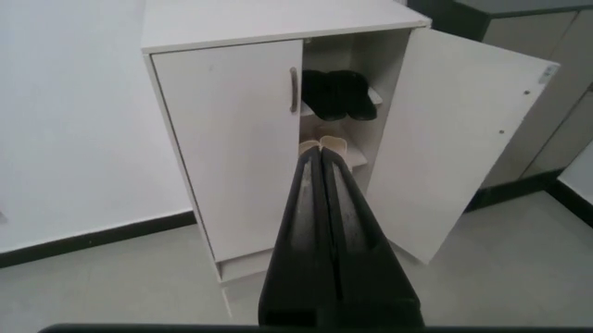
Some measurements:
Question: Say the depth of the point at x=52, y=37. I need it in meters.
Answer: Maybe 0.586 meters.

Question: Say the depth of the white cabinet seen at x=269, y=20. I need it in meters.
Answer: Maybe 0.477 meters.

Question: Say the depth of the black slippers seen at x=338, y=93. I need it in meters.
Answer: Maybe 0.675 meters.

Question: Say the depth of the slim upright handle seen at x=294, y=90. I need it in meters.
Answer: Maybe 0.517 meters.

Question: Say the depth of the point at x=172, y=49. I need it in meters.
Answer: Maybe 0.412 meters.

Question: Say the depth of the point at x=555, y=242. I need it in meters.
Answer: Maybe 1.078 meters.

